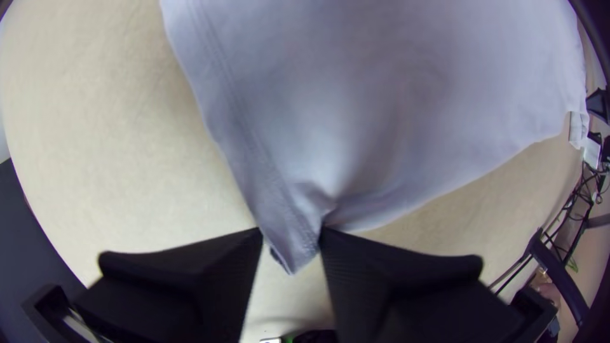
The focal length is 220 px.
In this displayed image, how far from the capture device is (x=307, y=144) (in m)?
0.097

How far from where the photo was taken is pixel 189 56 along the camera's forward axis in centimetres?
7.8

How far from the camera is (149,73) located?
80 mm

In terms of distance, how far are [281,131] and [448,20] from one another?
10.9cm

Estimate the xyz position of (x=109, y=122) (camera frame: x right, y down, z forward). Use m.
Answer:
(-0.100, -0.028, 0.087)

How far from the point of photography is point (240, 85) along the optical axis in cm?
8.6

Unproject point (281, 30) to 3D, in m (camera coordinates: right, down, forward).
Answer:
(-0.004, -0.060, 0.077)

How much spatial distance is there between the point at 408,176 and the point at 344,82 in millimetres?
59

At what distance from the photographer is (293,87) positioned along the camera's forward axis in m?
0.087

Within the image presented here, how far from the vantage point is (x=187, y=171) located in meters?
0.101

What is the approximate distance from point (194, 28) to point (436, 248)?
0.202m

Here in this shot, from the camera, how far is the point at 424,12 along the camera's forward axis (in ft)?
0.231

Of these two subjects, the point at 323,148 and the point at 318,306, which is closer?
the point at 323,148

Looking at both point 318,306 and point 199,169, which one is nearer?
point 199,169

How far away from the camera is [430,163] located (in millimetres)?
101

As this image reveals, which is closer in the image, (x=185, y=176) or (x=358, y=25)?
(x=358, y=25)

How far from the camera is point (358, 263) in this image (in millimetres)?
61

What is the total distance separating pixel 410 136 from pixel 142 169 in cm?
14.0

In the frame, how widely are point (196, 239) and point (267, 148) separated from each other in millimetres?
72

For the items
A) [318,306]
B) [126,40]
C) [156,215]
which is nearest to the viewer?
[126,40]

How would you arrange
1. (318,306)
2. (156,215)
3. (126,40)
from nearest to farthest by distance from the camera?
(126,40)
(156,215)
(318,306)

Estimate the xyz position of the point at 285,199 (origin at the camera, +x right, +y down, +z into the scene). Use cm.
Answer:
(-0.3, 1.2, 10.6)

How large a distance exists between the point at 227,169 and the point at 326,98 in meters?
0.055
